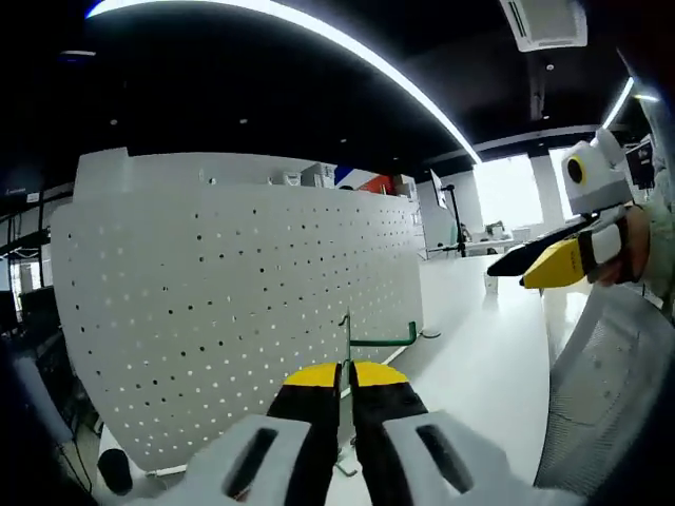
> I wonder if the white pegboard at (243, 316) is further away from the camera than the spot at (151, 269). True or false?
true
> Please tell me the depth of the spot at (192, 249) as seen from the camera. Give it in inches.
8.5 in or so.
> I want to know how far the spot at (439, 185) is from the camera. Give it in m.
Roughly 2.097 m.
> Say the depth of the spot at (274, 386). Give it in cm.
The camera is 27.0 cm from the spot at (274, 386).
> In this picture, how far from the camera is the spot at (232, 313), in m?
I'd say 0.244 m.
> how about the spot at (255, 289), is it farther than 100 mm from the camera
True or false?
true
